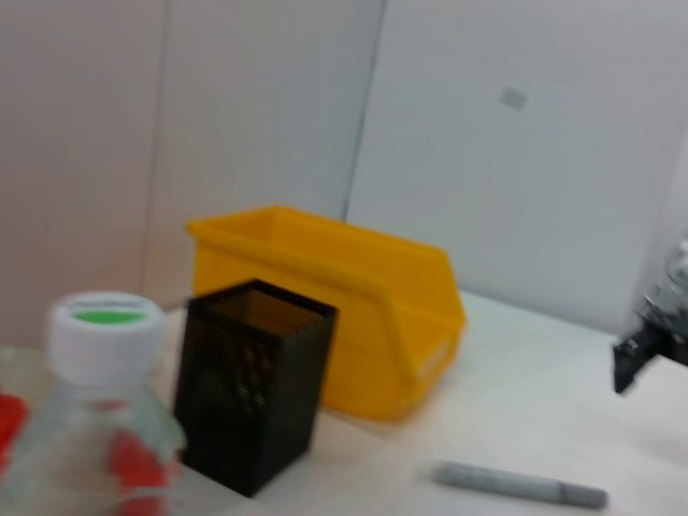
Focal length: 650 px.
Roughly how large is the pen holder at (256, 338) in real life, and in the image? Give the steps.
True span ≈ 13.4 cm
Opposite edges: (225, 485), (268, 284)
Span in the image = √((268 − 225)² + (485 − 284)²) = 206 px
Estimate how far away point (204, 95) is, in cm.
61.8
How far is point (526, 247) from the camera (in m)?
0.86
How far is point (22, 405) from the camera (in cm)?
33.4
